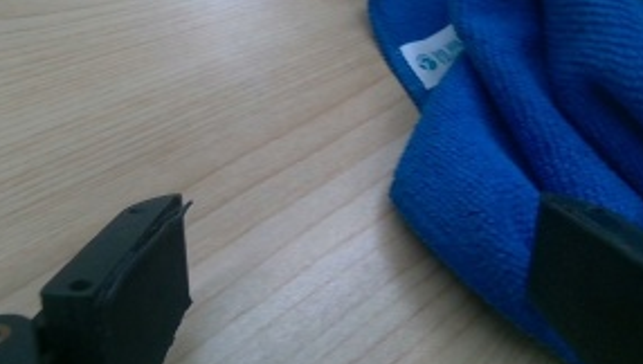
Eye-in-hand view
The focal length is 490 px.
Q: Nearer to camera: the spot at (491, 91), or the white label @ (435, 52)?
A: spot at (491, 91)
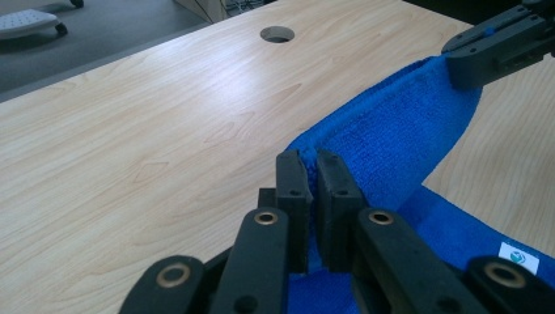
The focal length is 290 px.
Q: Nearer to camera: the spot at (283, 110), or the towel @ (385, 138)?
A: towel @ (385, 138)
